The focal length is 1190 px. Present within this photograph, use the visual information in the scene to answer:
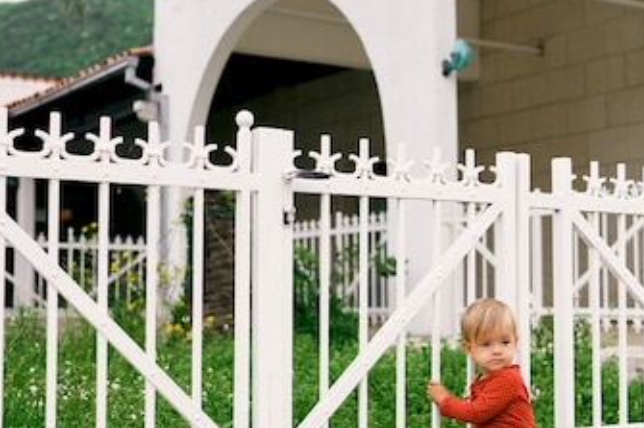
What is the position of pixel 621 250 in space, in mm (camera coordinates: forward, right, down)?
(4970, 1246, 152)

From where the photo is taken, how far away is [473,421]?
397 cm

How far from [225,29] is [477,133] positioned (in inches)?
164

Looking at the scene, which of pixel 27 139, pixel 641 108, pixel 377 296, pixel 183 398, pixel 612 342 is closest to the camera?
pixel 183 398

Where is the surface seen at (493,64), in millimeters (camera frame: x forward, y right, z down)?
(15256, 2179, -1909)

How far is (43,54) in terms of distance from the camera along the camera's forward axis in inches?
1618

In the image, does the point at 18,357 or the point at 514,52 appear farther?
the point at 514,52

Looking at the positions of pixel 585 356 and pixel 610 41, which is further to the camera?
pixel 610 41

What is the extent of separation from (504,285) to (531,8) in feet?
36.2

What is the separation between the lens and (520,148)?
1490 cm

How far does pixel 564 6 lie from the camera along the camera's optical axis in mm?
14365

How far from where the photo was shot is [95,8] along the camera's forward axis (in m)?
42.1

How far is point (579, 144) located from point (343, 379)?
10420 mm

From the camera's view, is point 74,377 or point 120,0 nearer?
point 74,377

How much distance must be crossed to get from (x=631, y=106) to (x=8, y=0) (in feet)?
117

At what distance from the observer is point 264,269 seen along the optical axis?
3772mm

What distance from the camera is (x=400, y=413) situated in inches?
159

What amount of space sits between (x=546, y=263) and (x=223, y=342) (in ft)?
21.2

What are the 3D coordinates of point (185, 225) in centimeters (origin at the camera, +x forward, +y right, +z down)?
(1004, -115, 10)

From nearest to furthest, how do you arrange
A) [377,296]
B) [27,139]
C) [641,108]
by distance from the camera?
[377,296] → [641,108] → [27,139]

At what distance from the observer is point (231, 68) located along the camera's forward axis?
55.3ft

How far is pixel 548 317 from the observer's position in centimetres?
752

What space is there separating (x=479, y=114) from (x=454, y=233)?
7.46 metres
